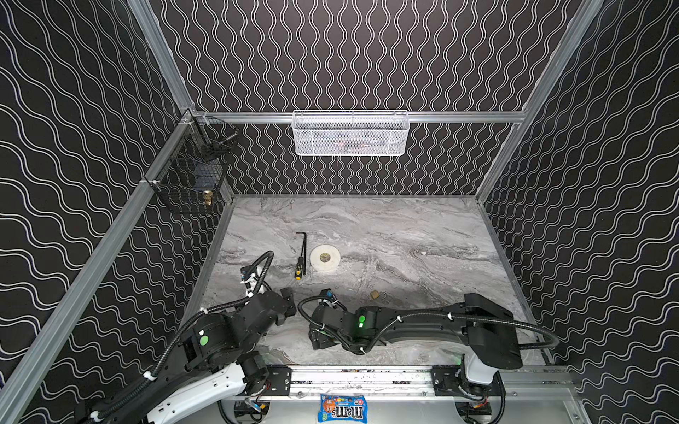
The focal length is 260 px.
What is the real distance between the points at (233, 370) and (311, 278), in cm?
39.1
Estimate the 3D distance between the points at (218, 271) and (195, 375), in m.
0.584
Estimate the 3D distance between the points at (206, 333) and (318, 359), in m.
0.440
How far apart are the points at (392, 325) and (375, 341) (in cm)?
4.7
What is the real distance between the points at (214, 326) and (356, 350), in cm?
28.7
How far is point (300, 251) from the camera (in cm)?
103.3
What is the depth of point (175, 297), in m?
0.873
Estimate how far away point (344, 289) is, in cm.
94.8
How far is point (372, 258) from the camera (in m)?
1.017
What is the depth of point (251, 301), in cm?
49.3
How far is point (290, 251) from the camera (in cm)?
103.8
